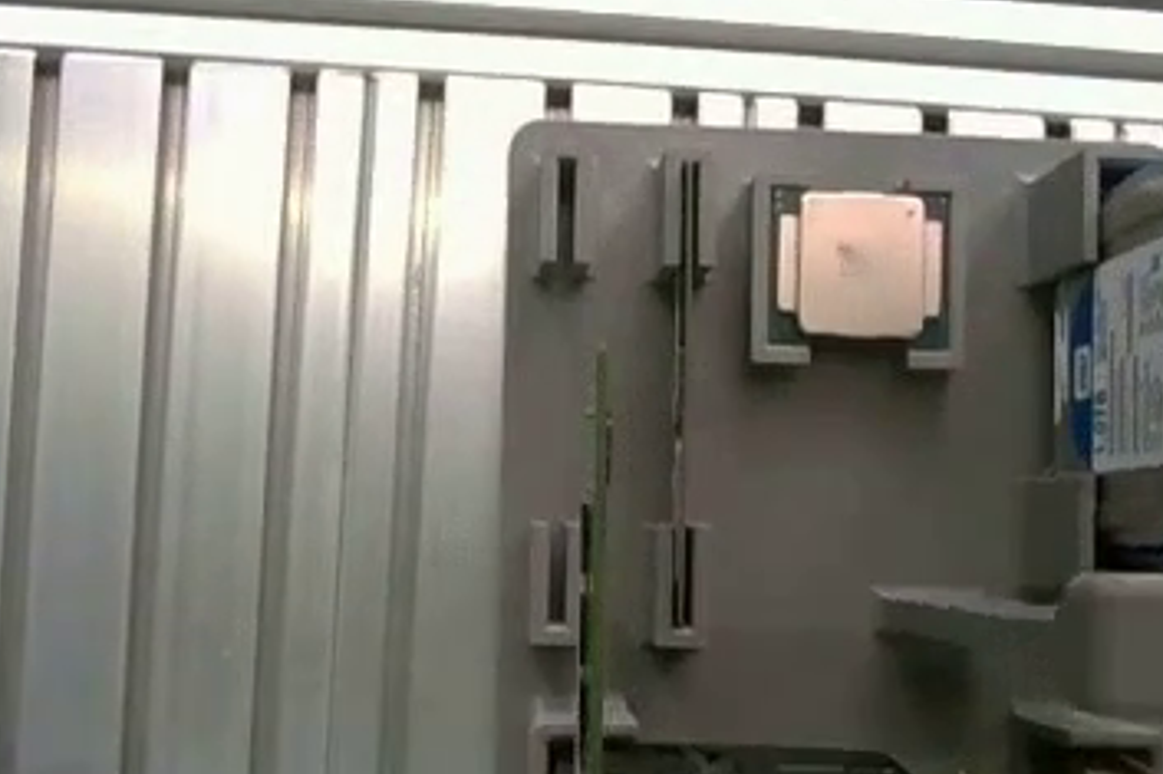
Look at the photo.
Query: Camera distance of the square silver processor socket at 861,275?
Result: 38.5 cm
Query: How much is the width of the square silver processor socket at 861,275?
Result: 4.9 cm
